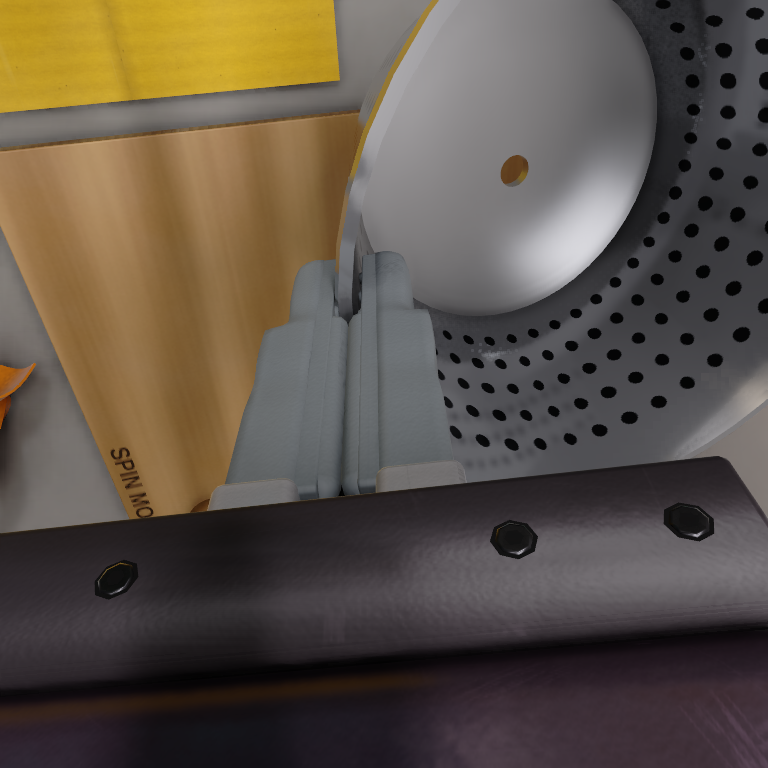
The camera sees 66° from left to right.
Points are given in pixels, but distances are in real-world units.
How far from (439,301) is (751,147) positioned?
116 mm

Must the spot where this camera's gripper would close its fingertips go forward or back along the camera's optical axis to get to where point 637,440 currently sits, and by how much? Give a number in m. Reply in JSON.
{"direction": "forward", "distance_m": 0.053}

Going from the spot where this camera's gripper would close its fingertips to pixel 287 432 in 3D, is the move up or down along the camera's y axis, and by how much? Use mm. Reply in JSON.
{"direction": "down", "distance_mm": 28}

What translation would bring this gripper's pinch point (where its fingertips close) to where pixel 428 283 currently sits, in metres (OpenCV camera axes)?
(0.024, -0.018, 0.073)

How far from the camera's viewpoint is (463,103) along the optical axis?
19.1 cm

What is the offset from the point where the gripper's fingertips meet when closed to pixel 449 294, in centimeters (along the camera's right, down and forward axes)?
(3.2, -1.5, 7.9)

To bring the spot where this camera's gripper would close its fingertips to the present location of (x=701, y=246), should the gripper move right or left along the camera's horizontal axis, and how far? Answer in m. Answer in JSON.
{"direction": "right", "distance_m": 0.123}

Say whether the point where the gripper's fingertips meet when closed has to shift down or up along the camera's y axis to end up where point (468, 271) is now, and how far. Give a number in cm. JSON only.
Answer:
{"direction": "up", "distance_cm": 2.3}

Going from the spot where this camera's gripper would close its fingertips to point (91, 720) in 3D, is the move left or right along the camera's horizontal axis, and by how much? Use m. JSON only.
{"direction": "left", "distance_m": 0.019}

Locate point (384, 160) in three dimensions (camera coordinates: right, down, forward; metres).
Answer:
(0.000, -0.074, 0.194)

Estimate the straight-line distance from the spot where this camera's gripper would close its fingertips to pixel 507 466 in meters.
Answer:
0.077

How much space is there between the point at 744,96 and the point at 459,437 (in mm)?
141

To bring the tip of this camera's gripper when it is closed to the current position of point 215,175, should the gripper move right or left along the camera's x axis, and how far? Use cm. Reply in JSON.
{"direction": "left", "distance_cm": 7.7}

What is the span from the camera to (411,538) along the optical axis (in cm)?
6.3

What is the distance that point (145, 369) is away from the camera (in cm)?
33.9

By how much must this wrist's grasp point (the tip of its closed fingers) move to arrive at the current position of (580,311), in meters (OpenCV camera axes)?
(0.086, -0.009, 0.086)

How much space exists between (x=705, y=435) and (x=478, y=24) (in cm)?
15.2

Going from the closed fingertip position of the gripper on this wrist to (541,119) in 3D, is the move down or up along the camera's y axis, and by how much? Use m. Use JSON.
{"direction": "up", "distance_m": 0.071}

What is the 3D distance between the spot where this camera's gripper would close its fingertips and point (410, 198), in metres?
0.070

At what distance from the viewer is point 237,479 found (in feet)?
0.286
